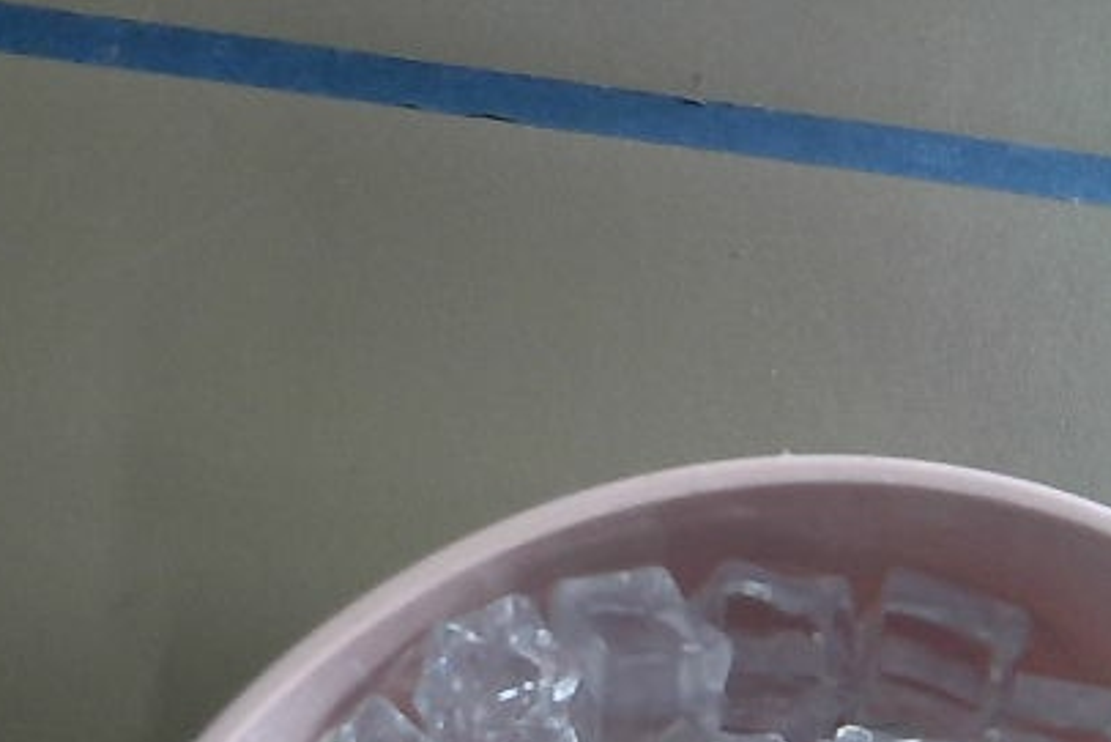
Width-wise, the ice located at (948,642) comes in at 24 millimeters.
